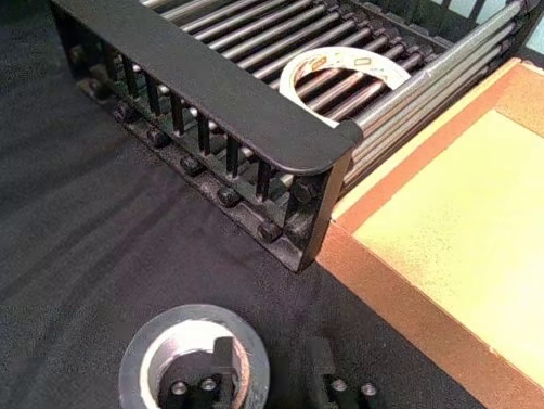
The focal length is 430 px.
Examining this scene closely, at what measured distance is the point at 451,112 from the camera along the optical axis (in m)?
0.256

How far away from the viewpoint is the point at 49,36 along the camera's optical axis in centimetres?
34.3

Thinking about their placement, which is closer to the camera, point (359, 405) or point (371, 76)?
point (359, 405)

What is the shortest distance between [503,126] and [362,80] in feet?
0.346

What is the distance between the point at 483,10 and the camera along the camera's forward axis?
0.386 metres

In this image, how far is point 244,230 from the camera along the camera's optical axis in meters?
0.238

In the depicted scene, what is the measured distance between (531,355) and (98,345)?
20.6cm

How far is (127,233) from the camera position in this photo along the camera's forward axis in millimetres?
231

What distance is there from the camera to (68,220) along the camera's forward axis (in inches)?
9.17

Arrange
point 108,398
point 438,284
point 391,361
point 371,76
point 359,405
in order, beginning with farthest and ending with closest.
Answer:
point 371,76
point 438,284
point 391,361
point 108,398
point 359,405

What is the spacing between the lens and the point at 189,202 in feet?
0.812

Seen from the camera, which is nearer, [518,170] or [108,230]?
[108,230]

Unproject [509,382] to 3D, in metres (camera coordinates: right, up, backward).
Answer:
(0.094, -0.070, -0.168)

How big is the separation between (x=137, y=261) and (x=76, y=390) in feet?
0.221

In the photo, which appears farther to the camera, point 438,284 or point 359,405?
point 438,284

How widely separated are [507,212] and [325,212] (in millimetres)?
141

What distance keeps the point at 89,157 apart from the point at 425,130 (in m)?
0.201

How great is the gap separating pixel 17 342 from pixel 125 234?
0.238 ft

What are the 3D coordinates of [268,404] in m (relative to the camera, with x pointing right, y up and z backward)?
(-0.002, -0.087, -0.182)

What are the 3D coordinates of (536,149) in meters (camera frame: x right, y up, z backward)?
(0.182, 0.038, -0.300)

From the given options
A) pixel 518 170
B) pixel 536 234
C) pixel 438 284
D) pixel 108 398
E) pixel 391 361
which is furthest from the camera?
pixel 518 170

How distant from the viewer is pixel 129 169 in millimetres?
260

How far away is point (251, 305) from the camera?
0.210m
